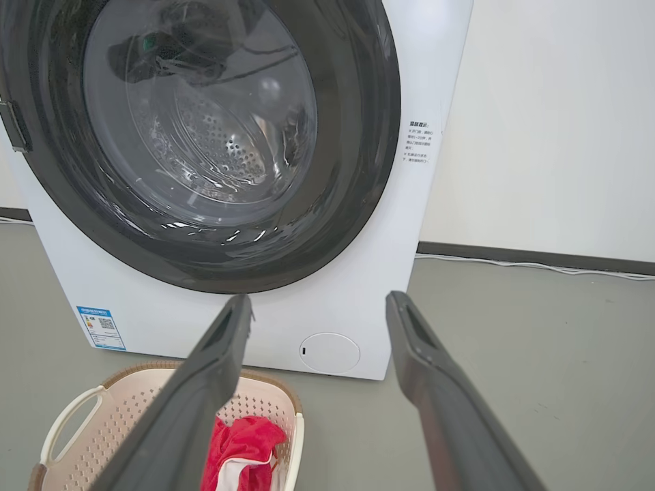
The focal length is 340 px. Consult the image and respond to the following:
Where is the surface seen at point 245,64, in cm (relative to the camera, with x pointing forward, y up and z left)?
(43.1, 22.6, 10.2)

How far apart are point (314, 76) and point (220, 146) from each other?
0.575 ft

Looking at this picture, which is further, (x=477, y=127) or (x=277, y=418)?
(x=477, y=127)

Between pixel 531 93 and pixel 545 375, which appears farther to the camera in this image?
pixel 531 93

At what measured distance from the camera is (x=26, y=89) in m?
0.41

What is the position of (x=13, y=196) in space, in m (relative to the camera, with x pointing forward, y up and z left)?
(1.273, 0.201, 1.253)

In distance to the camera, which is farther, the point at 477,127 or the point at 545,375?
the point at 477,127

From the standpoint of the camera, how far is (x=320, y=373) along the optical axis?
66.7cm

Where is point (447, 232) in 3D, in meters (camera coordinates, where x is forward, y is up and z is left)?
(1.203, 0.046, -0.420)

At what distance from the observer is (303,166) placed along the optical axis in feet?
1.53

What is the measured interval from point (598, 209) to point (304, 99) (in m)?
1.14

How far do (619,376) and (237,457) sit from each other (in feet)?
2.73

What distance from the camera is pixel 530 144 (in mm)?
1036

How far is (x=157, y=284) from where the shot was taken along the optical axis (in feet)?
1.89

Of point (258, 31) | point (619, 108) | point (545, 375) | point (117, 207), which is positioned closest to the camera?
point (258, 31)

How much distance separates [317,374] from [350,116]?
513mm

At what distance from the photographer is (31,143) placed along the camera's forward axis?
17.29 inches

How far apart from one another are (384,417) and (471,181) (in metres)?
0.80

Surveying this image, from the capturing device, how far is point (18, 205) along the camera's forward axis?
129.3cm

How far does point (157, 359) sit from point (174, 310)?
17.7 centimetres

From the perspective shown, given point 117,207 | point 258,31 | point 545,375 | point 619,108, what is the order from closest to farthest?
point 258,31 → point 117,207 → point 545,375 → point 619,108

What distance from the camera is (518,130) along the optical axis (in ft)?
3.34

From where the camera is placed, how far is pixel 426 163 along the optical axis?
0.44 metres
